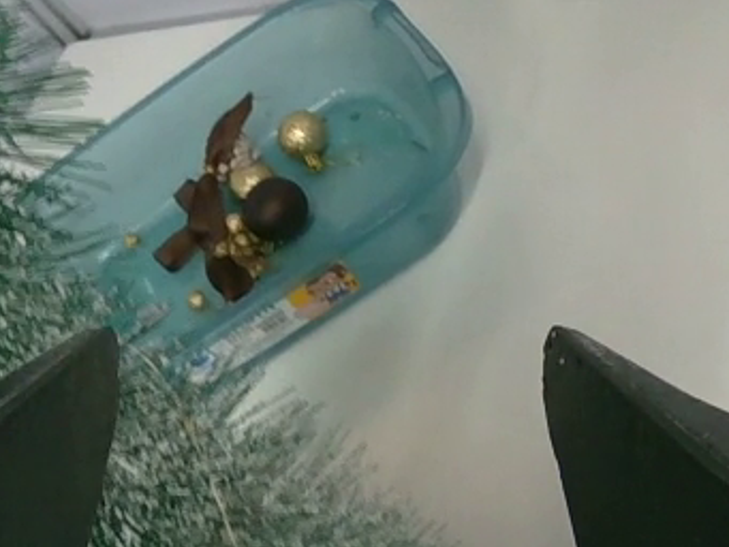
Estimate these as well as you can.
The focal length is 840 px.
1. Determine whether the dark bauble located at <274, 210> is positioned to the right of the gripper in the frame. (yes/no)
no
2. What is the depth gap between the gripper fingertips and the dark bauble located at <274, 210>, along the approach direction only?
12.2 in
